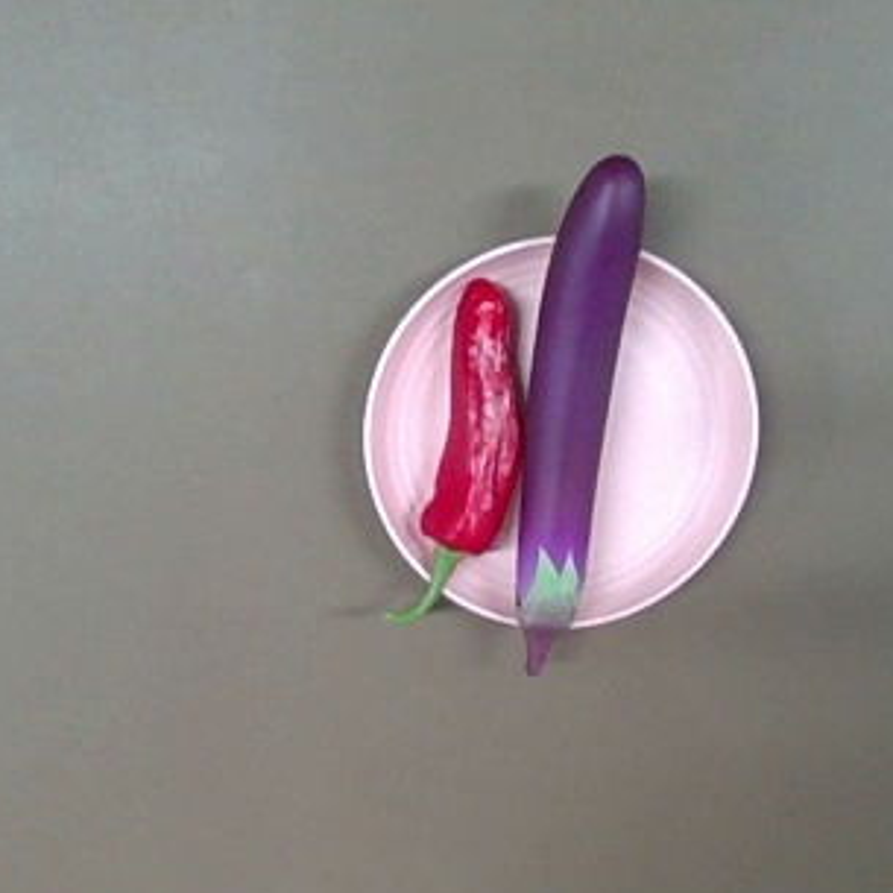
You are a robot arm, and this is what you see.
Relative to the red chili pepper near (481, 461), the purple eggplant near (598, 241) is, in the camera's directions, 48 mm to the right, 90 mm up and 57 mm back.
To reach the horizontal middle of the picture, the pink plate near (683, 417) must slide left.
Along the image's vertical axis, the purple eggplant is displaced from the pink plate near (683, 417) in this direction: up.
